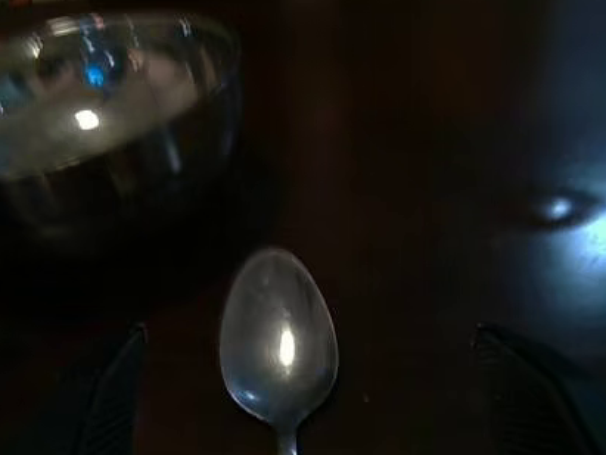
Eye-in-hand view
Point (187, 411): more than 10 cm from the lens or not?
yes
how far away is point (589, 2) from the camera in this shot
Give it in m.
0.42 m
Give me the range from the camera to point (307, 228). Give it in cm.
24 cm
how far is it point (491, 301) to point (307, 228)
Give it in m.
0.08 m
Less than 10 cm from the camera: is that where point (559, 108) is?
no
